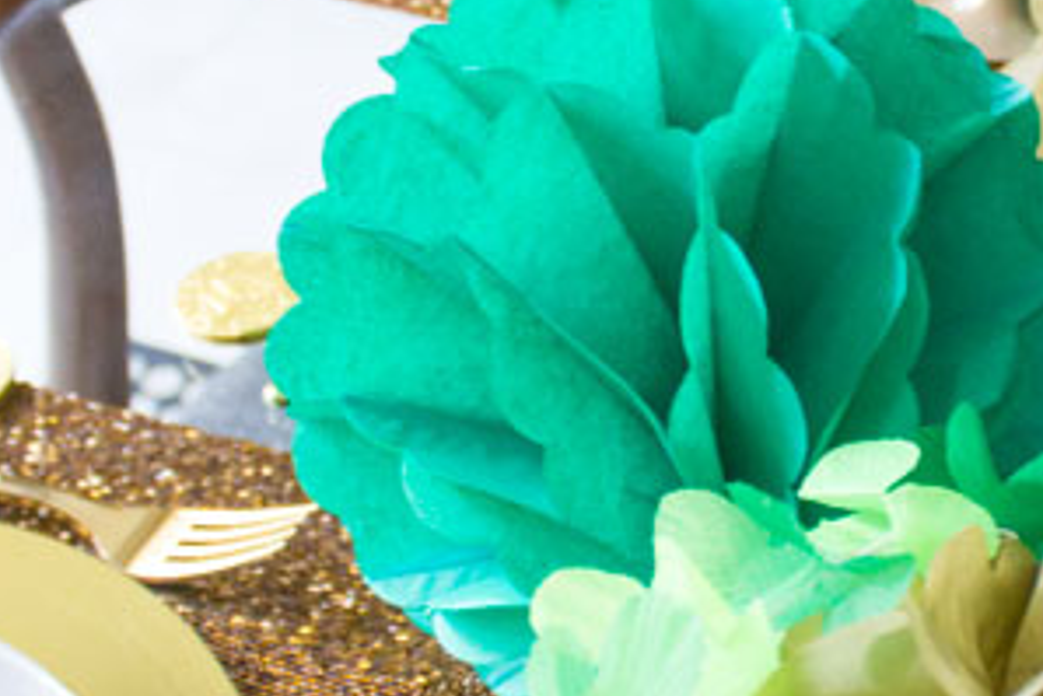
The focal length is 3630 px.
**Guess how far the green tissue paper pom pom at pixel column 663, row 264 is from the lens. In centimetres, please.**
83.7 centimetres

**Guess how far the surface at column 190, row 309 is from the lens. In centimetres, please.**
108.6 centimetres

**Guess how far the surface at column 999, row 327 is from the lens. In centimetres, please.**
84.8 centimetres

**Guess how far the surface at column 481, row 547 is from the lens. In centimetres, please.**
86.1 centimetres

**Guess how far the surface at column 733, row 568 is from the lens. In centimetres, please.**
73.9 centimetres

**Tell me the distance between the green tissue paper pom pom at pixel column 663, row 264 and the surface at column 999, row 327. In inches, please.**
3.1 inches

